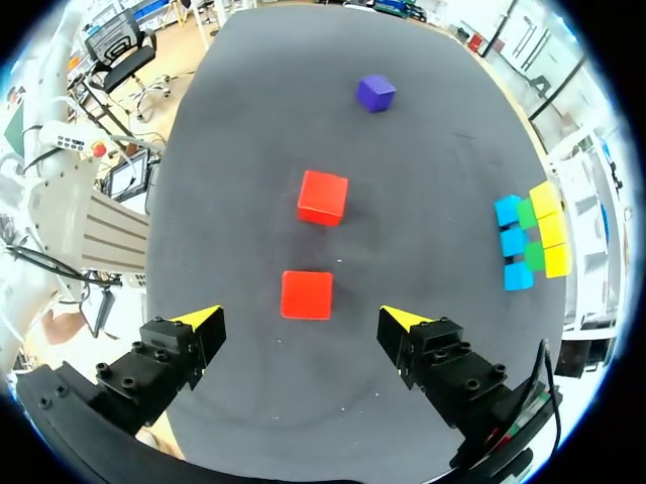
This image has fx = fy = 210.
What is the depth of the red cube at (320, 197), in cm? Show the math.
Actual span ≈ 3.0 cm
Endpoints: (299, 193), (344, 203)
Span in the image = √((344 − 299)² + (203 − 193)²) = 46 px
Depth = focal length × actual span / span in the image = 210 × 3.0 / 46 = 13.7 cm
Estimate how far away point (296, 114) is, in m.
0.194
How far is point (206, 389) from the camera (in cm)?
13.1
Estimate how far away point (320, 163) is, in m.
0.181
